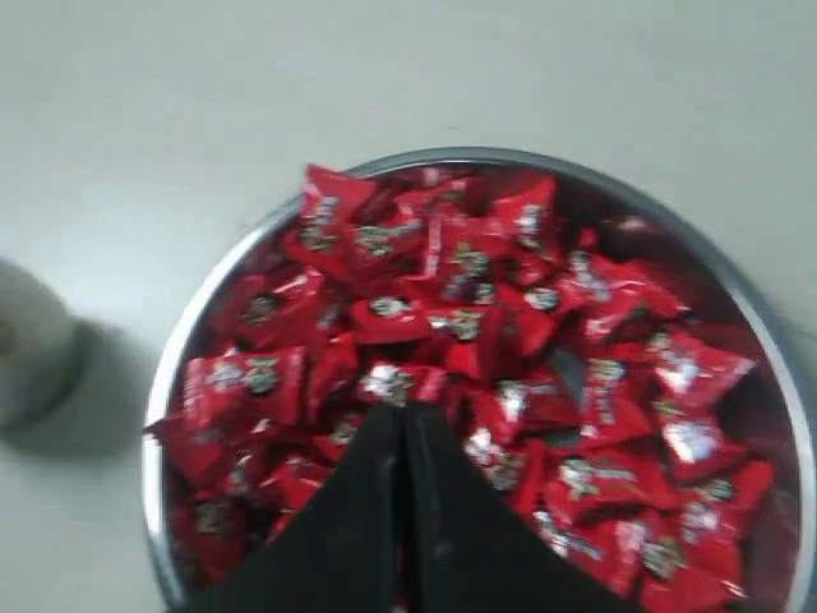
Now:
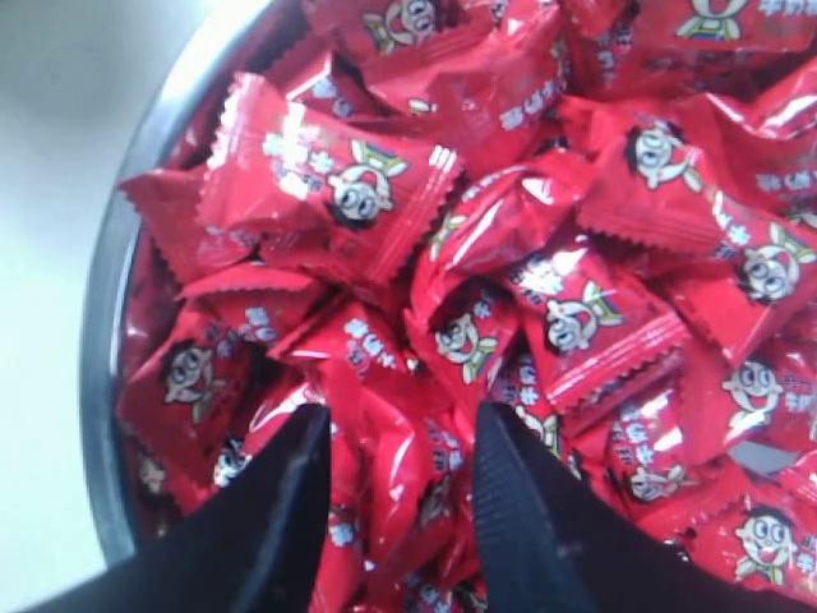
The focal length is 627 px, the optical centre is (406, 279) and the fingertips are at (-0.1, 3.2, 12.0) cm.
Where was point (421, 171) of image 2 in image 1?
[286, 359]
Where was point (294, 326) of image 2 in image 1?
[257, 475]
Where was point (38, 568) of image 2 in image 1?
out of view
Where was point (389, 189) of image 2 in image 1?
[274, 372]
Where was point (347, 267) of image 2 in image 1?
[271, 423]
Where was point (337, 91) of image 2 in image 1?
[240, 354]
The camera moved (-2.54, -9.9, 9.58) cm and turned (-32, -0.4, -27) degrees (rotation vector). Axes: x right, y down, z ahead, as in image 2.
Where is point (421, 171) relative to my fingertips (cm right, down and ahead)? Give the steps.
Match in image 1: (286, 359)
Lens distortion: small
Corrected for the turn = (286, 359) rotated by (32, 0.4, 27) degrees = (340, -69)
Parallax in y = -69 - 171 = -240 px
Pixels from centre = -69 - 279 = -348 px
Depth = (focal length * move down - pixels from centre * move ahead) / parallax = (627 * (-9.9) - (-348) * 9.58) / (-240) = (-6207.3 - (-3333.84)) / (-240) = -2873.46 / (-240) = 12.0 cm
Right of the camera = (x - centre x) * depth / focal length = (421 - 406) * 12.0 / 627 = 0.3 cm
Down from the camera = (y - centre y) * depth / focal length = (171 - 279) * 12.0 / 627 = -2.1 cm
From the fingertips = (right, down, depth) - fingertips = (0.3, -2.1, 12.0) - (-0.1, 3.2, 12.0) = (0.4, -5.3, 0.0) cm
Would the fingertips close on that exact spot? no
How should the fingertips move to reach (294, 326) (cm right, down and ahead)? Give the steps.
Match in image 1: (257, 475)
Lens distortion: small
Corrected for the turn = (257, 475) rotated by (32, 0.4, 27) degrees = (269, 37)
Parallax in y = 37 - 326 = -289 px
Pixels from centre = 37 - 279 = -242 px
Depth = (focal length * move down - pixels from centre * move ahead) / parallax = (627 * (-9.9) - (-242) * 9.58) / (-289) = (-6207.3 - (-2318.36)) / (-289) = -3888.94 / (-289) = 13.5 cm
Right of the camera = (x - centre x) * depth / focal length = (294 - 406) * 13.5 / 627 = -2.4 cm
Down from the camera = (y - centre y) * depth / focal length = (326 - 279) * 13.5 / 627 = 1.0 cm
From the fingertips = (right, down, depth) - fingertips = (-2.4, 1.0, 13.5) - (-0.1, 3.2, 12.0) = (-2.3, -2.2, 1.5) cm
Would the fingertips close on that exact spot? no
